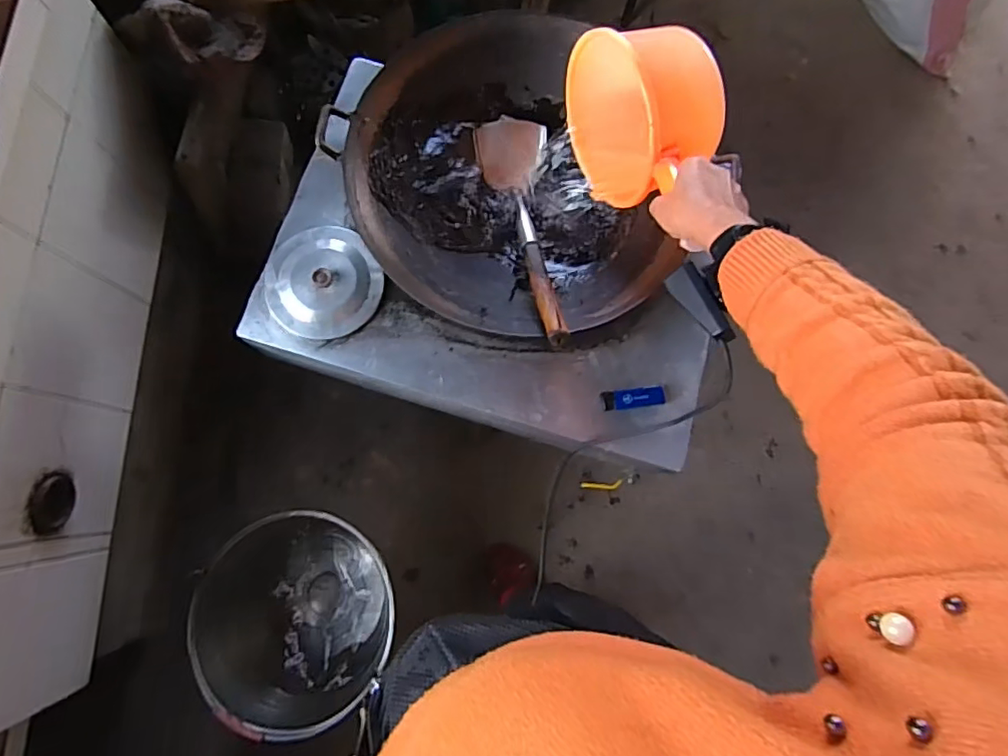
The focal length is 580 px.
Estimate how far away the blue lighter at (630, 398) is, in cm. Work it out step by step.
Opposite edges: (602, 403), (665, 394)
Real size ≈ 7.7 cm
Size in the image = √((665 - 602)² + (403 - 394)²) = 64 px
Depth = focal length × real size / size in the image = 580 × 7.7 / 64 = 69.8 cm
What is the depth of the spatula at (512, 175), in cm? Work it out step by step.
Opposite edges: (524, 120), (548, 340)
Real size ≈ 27.8 cm
Size in the image = √((548 - 524)² + (340 - 120)²) = 221 px
Depth = focal length × real size / size in the image = 580 × 27.8 / 221 = 73.0 cm
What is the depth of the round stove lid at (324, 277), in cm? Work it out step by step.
Opposite edges: (264, 284), (384, 284)
Real size ≈ 15.0 cm
Size in the image = 384 - 264 = 120 px
Depth = focal length × real size / size in the image = 580 × 15.0 / 120 = 72.5 cm
